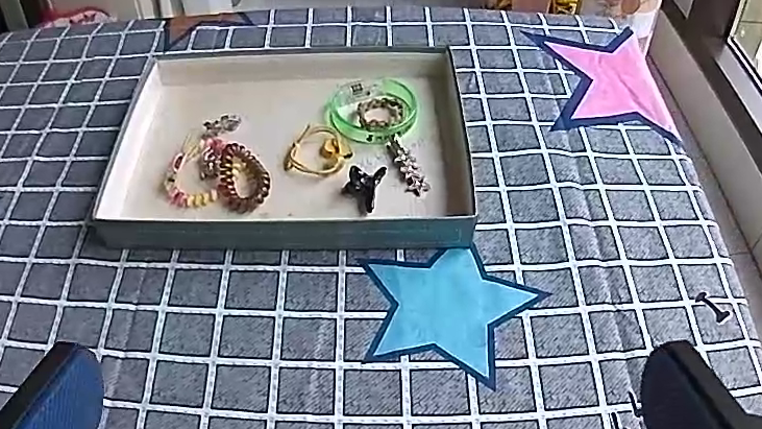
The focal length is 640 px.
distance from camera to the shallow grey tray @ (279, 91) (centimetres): 60.5
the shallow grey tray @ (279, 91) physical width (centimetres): 30.5
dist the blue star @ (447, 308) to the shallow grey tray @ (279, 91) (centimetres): 27.6
